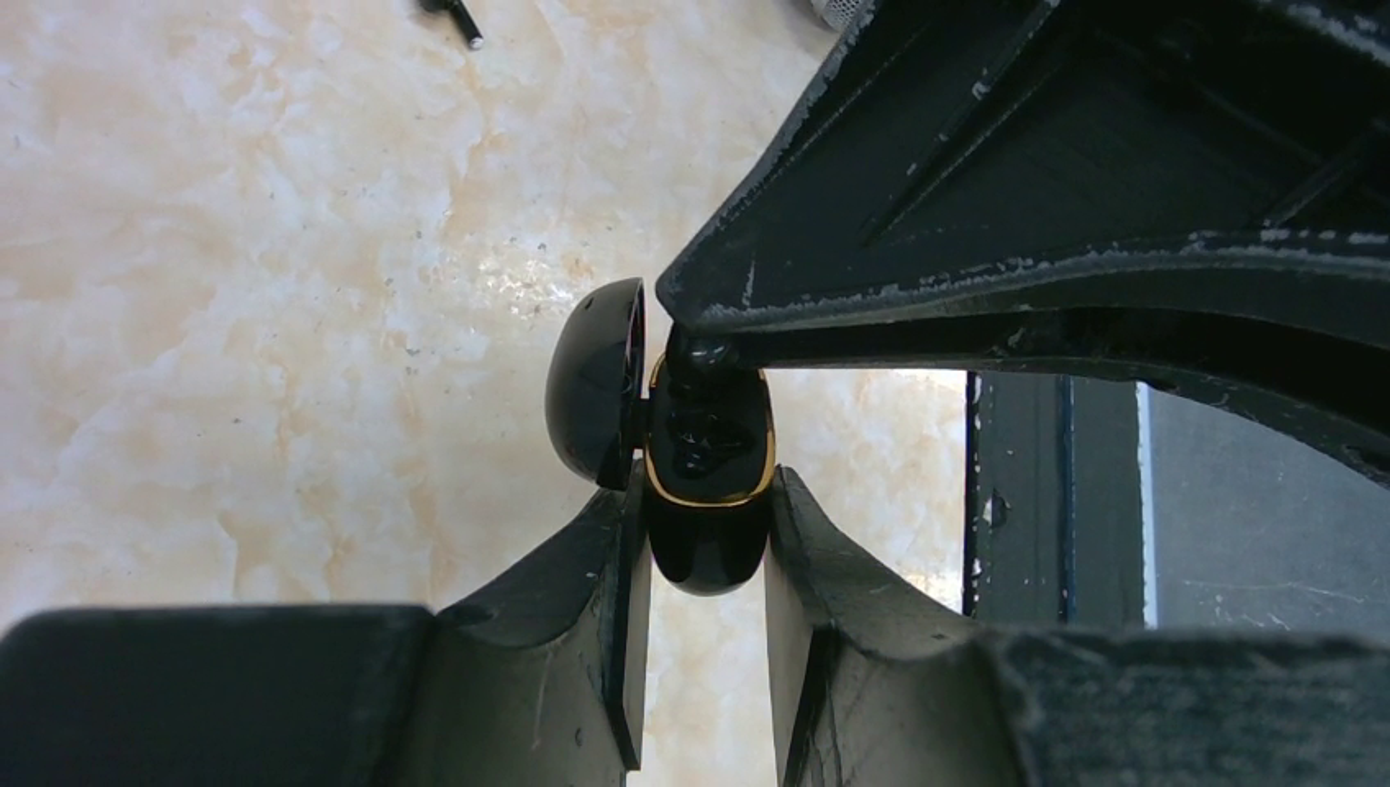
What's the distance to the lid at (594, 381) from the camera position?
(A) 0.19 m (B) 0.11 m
(B)
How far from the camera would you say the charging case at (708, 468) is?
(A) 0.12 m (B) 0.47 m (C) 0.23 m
(A)
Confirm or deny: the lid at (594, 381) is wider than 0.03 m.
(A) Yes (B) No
(B)
